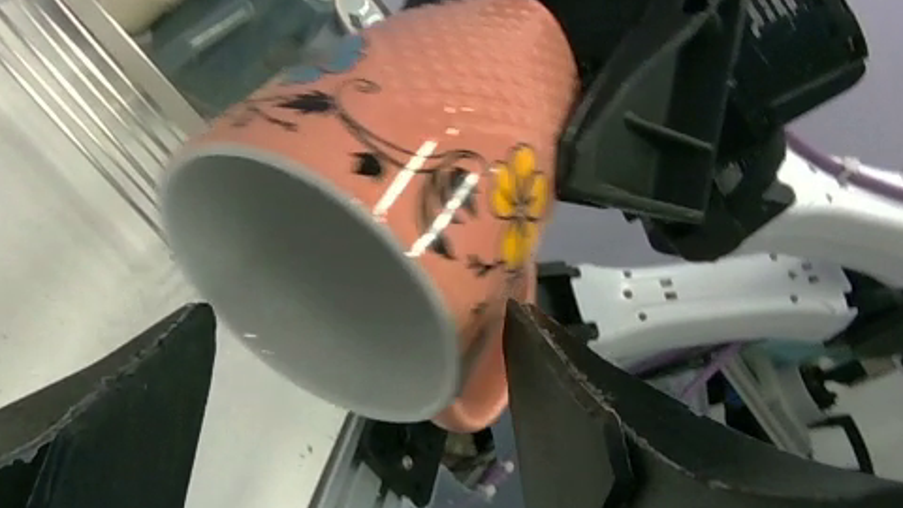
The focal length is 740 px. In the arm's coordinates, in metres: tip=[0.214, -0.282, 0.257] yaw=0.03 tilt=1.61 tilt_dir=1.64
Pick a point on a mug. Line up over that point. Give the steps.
Mug: at (356, 215)
Going straight down, the gripper lands at: (351, 350)
Error right in the image ≈ -0.021 m
Error up in the image ≈ 0.009 m
Image right, in the arm's axes = (cos(yaw), sin(yaw)) = (cos(0.03), sin(0.03)) = (1.000, 0.030)
Image up, in the arm's axes = (-sin(yaw), cos(yaw)) = (-0.030, 1.000)
Move = error right × image right + error up × image up = -0.021 × (1.000, 0.030) + 0.009 × (-0.030, 1.000) = (-0.021, 0.008) m
Target = tip + move = (0.214, -0.282) + (-0.021, 0.008) = (0.193, -0.274) m
Length of the move = √((-0.021)² + 0.008²) = 0.022 m
Lined up before moving (within 0.02 m)? 0.022 ≥ 0.02, so no
